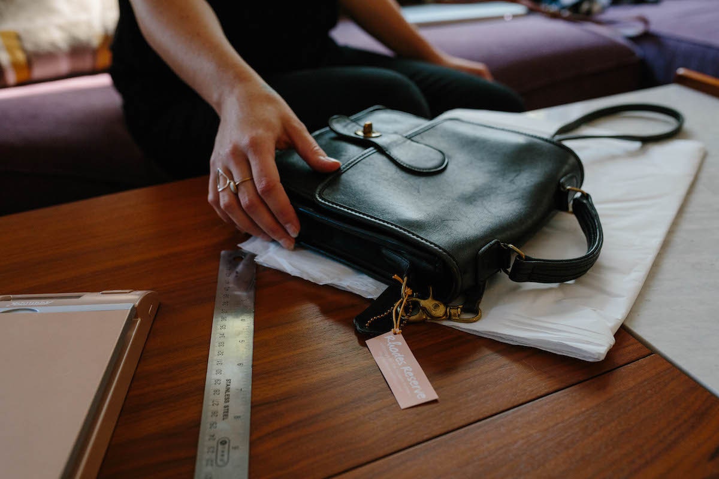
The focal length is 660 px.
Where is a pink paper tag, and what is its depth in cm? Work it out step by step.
Pixel: (401, 370)
Edge pixels: (378, 336), (422, 402)
Size in the image = √((422 − 378)² + (402 − 336)²) = 79 px
True size ≈ 5.2 cm
Depth = focal length × true size ÷ size in the image = 660 × 5.2 ÷ 79 = 43.4 cm
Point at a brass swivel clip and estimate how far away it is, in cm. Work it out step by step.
Pixel: (436, 311)
Edge pixels: (409, 307), (481, 317)
Size in the image = √((481 − 409)² + (317 − 307)²) = 73 px
True size ≈ 5.0 cm
Depth = focal length × true size ÷ size in the image = 660 × 5.0 ÷ 73 = 45.2 cm
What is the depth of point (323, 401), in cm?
41.2
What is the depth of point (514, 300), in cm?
47.3
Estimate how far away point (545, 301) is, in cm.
47.2
